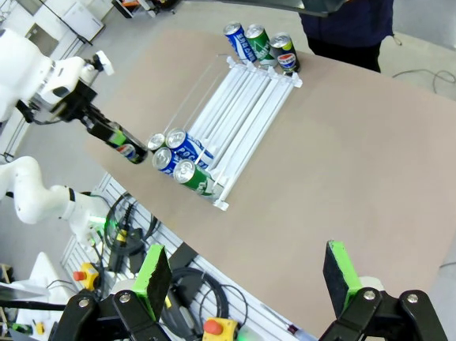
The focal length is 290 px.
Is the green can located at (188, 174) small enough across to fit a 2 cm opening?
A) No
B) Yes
A

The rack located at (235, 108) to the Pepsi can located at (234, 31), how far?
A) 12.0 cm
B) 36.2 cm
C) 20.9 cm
C

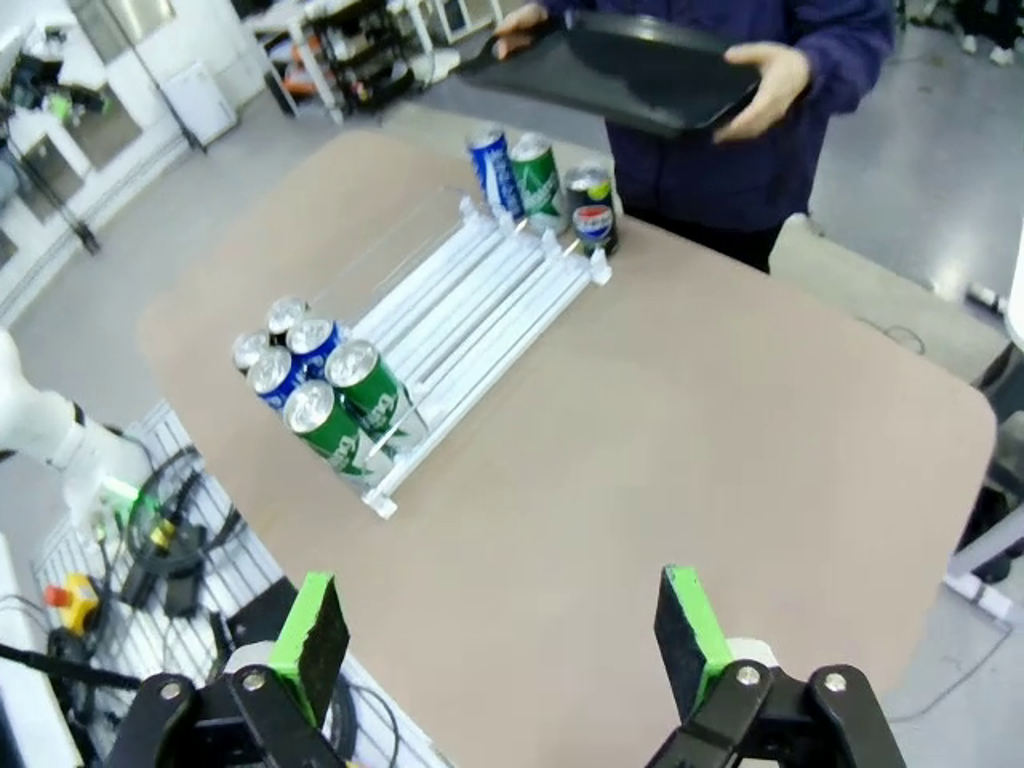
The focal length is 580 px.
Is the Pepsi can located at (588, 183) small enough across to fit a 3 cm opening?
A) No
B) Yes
A

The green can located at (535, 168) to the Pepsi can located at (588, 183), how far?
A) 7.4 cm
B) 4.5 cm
A

